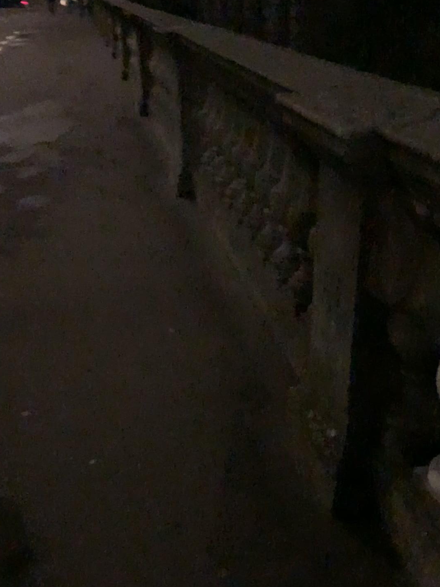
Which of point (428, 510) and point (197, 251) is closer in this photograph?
point (428, 510)

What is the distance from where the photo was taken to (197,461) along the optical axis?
209cm

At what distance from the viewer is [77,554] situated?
1744 millimetres

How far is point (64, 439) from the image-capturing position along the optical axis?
2.20 meters

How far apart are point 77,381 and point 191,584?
3.60 ft

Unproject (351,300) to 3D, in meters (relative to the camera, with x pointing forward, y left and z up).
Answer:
(1.69, -0.34, -0.02)

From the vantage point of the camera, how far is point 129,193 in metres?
4.92

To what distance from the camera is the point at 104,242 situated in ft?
13.0

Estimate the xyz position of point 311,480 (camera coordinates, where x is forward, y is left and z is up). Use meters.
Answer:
(1.95, -0.27, -0.56)

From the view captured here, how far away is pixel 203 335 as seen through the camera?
112 inches

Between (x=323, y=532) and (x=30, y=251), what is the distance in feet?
8.80

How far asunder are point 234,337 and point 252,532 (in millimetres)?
1119

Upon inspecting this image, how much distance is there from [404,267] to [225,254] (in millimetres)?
2029

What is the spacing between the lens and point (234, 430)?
2222 mm

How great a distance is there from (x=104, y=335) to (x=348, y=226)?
1.54m

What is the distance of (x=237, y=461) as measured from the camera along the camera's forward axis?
6.83ft

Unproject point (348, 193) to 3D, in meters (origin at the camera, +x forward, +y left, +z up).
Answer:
(1.60, -0.31, 0.24)

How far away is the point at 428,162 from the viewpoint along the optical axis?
1227 millimetres

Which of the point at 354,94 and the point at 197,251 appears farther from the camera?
the point at 197,251

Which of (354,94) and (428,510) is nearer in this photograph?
(428,510)

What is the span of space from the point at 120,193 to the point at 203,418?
299cm

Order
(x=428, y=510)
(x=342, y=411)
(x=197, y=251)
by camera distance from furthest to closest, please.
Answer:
(x=197, y=251) > (x=342, y=411) > (x=428, y=510)

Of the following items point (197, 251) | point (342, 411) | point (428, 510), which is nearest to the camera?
point (428, 510)
